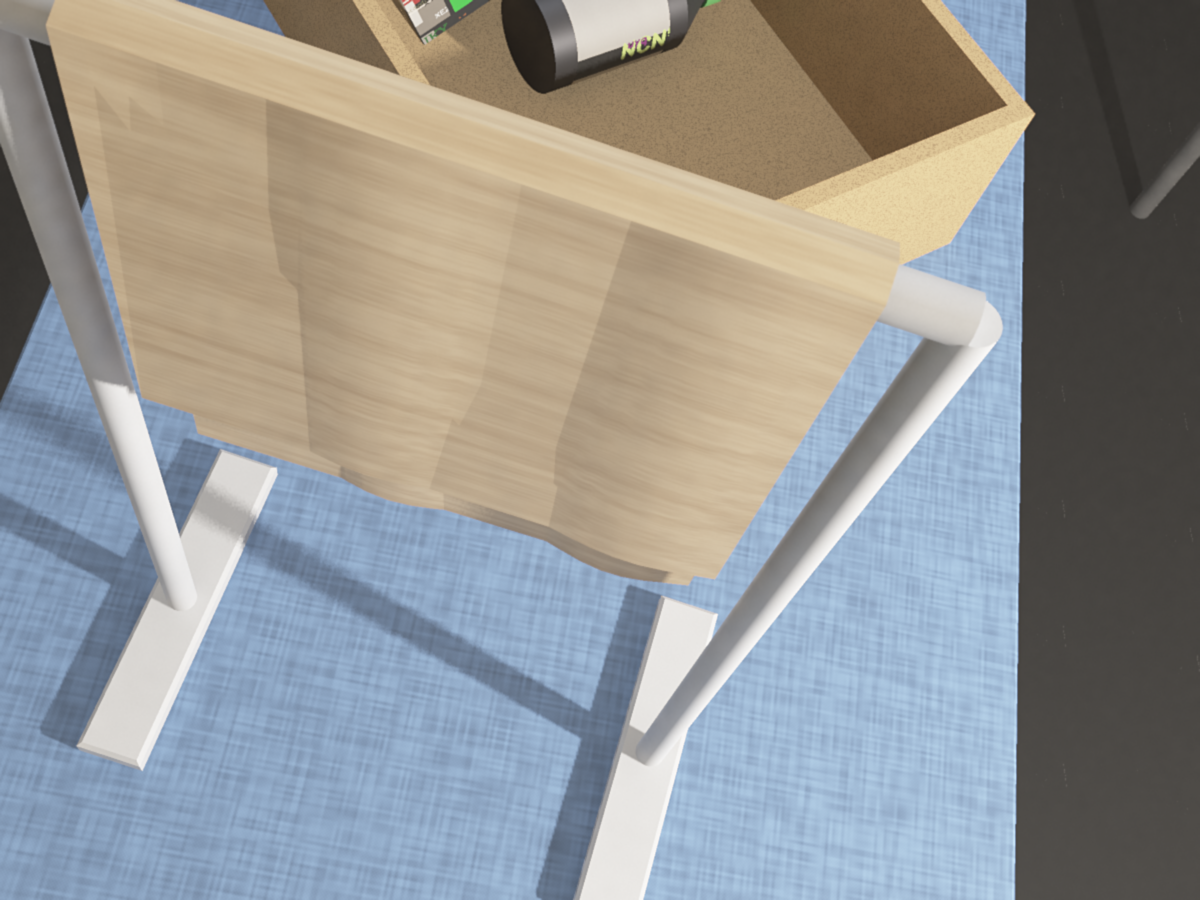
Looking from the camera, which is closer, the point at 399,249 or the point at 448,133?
the point at 448,133

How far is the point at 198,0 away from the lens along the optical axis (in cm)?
83.2

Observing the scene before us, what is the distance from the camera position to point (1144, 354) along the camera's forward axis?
5.901ft

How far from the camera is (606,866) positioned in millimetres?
627

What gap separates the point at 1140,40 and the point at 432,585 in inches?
70.24

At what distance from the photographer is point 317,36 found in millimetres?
771

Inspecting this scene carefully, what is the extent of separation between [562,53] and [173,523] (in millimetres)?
374

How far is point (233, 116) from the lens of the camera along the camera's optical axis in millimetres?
305

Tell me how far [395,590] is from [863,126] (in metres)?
0.414

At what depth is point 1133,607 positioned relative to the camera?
162.7 centimetres

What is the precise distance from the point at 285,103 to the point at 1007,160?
0.675 metres

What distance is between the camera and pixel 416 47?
83.8 cm

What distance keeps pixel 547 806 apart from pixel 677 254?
407 mm

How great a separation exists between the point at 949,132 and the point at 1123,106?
56.93 inches

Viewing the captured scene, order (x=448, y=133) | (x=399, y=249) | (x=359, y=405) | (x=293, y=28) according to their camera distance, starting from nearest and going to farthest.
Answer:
(x=448, y=133)
(x=399, y=249)
(x=359, y=405)
(x=293, y=28)

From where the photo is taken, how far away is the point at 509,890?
2.058 ft

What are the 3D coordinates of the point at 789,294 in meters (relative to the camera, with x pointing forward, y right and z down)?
(0.304, 0.042, -0.035)

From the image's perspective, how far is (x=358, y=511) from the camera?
69.9 cm

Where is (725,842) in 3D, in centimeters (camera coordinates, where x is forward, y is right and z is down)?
(65.3, 6.0, 18.8)

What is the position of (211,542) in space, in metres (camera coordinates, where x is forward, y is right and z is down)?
(0.667, -0.190, 0.045)

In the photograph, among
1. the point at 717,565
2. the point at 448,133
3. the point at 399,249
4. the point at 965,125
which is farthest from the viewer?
the point at 965,125

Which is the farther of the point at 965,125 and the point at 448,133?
the point at 965,125

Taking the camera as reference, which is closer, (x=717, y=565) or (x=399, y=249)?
(x=399, y=249)
